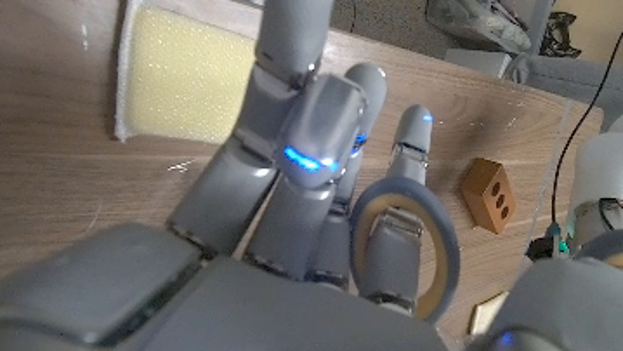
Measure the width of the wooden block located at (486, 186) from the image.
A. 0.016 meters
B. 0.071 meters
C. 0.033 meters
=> B. 0.071 meters
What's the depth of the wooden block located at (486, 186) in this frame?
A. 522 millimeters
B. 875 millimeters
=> A. 522 millimeters
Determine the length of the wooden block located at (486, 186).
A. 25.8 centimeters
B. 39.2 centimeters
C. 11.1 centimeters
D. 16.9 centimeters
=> C. 11.1 centimeters
